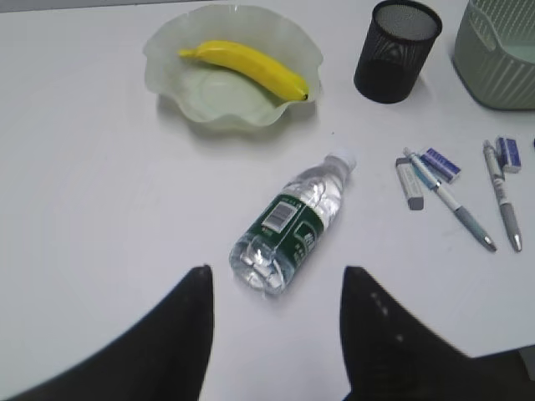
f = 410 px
Of the eraser at <404, 166> and the bottle, which one is farther from the camera?
Answer: the eraser
How long would the bottle be if I held it up to a ruler (cm)?
Answer: 17.0 cm
Which lies at a shorter distance from the camera: the yellow banana or the white cap?
Answer: the white cap
How far should the jaws open to grab the bottle (cm)?
Answer: 5.4 cm
